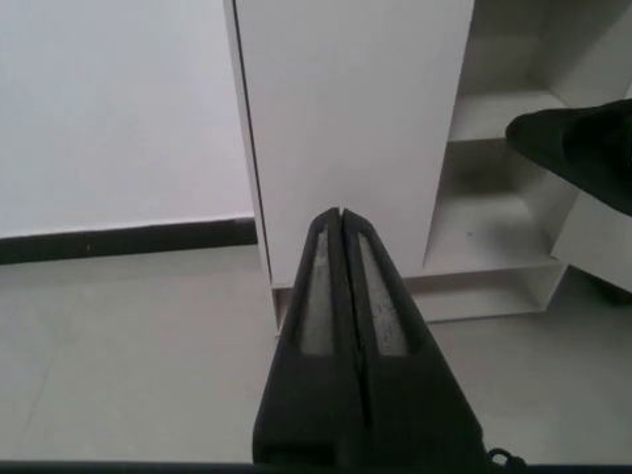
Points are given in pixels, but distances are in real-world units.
[request] What's the spatial distance between point (489, 238) and point (0, 144)?
[reply] roughly 0.738m
[request] What distance separates the closed door @ (345, 119) from the camera?
[reply] roughly 0.423m
